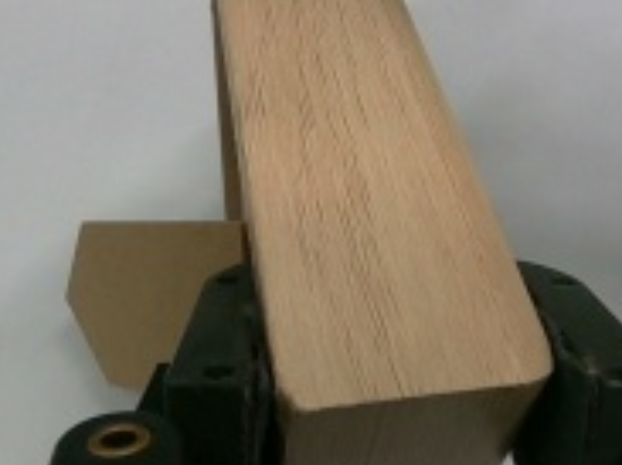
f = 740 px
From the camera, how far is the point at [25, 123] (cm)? Looks like 28.4 centimetres.
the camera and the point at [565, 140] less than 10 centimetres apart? no
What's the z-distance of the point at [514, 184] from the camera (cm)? Around 26.0 centimetres.
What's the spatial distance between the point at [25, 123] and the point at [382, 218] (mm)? 242 millimetres
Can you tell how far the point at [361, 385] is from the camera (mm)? Maybe 62 millimetres.
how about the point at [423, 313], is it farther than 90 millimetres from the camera no
